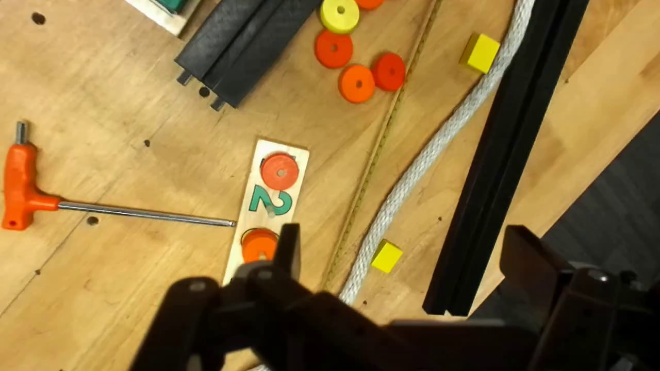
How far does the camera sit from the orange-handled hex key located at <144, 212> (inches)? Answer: 14.0
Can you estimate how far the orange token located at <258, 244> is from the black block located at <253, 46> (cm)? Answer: 18.4
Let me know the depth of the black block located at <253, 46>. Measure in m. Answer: 0.331
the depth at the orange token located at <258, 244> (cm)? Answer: 37.1
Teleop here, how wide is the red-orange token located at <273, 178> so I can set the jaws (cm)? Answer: 3.6
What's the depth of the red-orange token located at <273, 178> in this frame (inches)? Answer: 14.4
